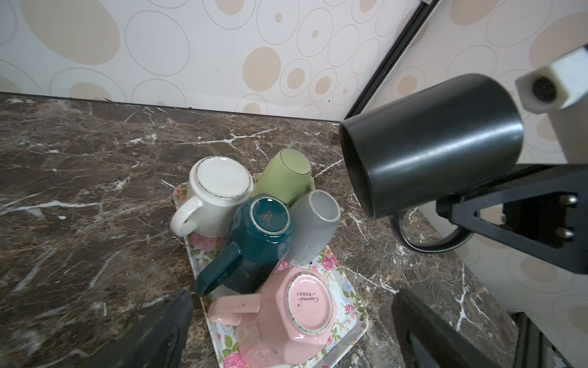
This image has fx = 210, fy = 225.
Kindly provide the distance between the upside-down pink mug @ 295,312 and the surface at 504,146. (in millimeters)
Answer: Just about 187mm.
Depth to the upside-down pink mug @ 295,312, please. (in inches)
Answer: The depth is 7.0in.
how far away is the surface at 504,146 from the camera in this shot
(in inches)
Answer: 5.1in or so.
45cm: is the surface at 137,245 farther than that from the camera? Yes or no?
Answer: No.
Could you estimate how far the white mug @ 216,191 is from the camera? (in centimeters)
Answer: That's 25.4cm.
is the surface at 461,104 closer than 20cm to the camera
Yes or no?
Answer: Yes.
